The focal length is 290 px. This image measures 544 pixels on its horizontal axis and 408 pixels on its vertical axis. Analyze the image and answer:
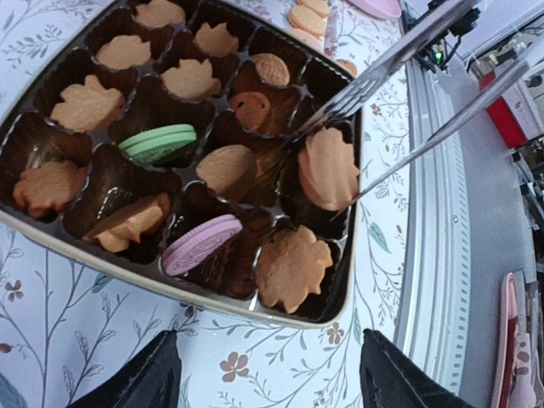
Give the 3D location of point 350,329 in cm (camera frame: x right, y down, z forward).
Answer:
(6.0, 9.6, 19.6)

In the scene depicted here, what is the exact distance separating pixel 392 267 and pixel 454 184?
0.637 feet

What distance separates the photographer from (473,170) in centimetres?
39.4

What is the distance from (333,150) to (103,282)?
0.459 ft

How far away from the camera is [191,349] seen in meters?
0.144

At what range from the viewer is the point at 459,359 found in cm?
24.7

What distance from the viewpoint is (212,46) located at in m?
0.163

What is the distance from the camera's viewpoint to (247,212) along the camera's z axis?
0.138 metres

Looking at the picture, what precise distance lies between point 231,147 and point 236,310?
0.083m

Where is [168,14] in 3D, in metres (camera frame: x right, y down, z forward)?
(-0.068, -0.127, 0.161)

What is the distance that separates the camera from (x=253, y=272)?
12.9 centimetres

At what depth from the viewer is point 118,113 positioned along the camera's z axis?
0.131 m

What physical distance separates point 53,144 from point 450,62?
0.779 m

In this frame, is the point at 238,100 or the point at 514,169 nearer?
the point at 238,100

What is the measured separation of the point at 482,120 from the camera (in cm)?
53.4

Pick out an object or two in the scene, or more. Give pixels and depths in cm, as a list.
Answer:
- tin (171,285): 10.3 cm

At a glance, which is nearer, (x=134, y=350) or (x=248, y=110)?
(x=134, y=350)

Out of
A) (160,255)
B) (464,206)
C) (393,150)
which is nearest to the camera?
(160,255)
